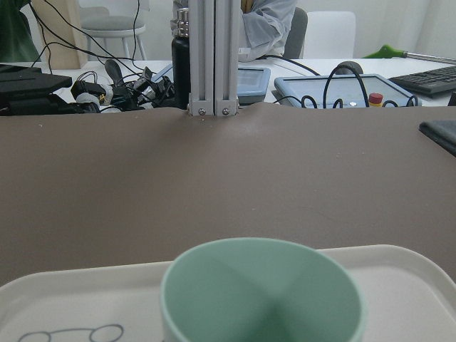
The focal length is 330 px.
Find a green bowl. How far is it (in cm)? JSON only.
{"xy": [243, 288], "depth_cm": 17.0}
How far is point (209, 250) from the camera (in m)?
0.160
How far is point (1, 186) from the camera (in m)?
0.321
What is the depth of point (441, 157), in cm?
39.0
